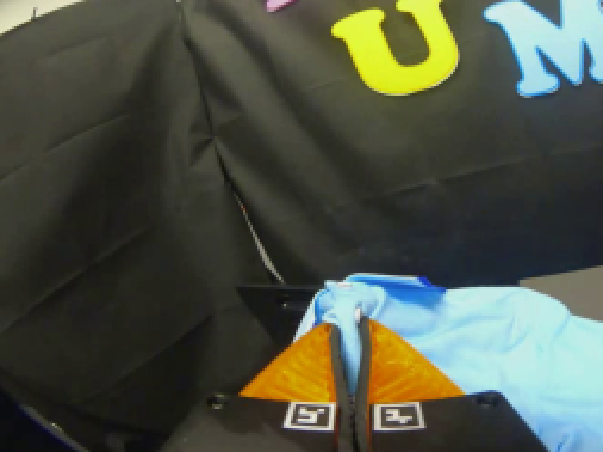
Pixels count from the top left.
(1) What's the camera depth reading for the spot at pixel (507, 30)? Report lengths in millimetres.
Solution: Roughly 438 millimetres.
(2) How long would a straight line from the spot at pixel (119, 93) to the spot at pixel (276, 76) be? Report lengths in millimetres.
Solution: 513 millimetres or so.
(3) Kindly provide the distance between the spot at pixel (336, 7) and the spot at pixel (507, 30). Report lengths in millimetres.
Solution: Just about 480 millimetres.
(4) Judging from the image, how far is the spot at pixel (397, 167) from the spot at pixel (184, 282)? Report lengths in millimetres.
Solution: About 725 millimetres, straight-line.
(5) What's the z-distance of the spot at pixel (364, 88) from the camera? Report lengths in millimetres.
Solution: The camera is 724 millimetres from the spot at pixel (364, 88).
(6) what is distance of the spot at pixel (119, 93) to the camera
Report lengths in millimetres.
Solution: Roughly 716 millimetres from the viewpoint.
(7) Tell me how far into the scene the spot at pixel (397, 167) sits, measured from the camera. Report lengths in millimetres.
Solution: That's 783 millimetres.
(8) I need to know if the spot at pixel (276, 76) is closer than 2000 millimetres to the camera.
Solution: yes
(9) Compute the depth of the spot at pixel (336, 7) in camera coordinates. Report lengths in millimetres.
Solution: Close to 629 millimetres.
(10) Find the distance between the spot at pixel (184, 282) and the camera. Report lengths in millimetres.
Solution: The camera is 837 millimetres from the spot at pixel (184, 282).
